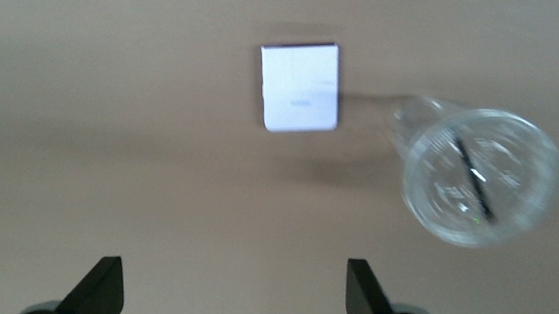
Tell me how wide the phone is. [centimeters]
Answer: 7.8 cm.
Tell me how far into the scene the phone sits, measured from the camera. [centimeters]
Answer: 39.1 cm.
